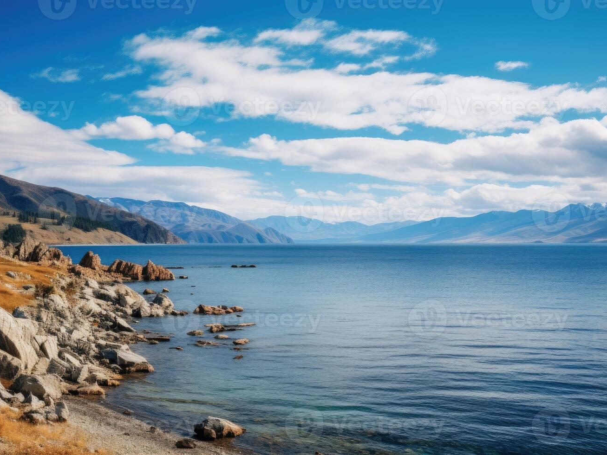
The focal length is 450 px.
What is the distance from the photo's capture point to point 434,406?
29922 mm

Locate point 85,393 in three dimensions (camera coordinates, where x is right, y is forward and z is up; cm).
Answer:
(-1470, 2917, -1121)

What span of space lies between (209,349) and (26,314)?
1726 cm

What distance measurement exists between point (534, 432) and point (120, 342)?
38.0 meters

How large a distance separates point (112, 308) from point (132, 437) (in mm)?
45817

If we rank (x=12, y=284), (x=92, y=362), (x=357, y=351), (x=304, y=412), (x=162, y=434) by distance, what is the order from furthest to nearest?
(x=12, y=284) → (x=357, y=351) → (x=92, y=362) → (x=304, y=412) → (x=162, y=434)

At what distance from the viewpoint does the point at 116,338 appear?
47.4 metres

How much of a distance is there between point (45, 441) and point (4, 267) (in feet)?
197

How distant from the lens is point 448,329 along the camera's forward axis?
56446mm

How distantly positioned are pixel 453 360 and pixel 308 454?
75.9ft

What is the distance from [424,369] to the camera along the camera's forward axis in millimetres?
38579

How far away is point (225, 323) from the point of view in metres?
60.7

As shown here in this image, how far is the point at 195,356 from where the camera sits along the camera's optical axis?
42.6 metres

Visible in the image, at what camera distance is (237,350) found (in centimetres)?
4511

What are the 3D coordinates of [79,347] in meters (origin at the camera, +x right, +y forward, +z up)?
(-19.42, 37.56, -10.42)

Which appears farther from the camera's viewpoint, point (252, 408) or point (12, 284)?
point (12, 284)

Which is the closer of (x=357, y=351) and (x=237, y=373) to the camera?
(x=237, y=373)

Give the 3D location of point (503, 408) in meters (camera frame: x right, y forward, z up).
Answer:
(12.91, 29.74, -11.74)

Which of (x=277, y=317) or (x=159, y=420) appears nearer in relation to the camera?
(x=159, y=420)

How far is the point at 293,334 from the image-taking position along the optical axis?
177 ft

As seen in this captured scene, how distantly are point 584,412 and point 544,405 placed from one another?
2.17 metres

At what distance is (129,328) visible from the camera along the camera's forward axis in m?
52.9

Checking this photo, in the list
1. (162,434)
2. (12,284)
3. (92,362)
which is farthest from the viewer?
(12,284)
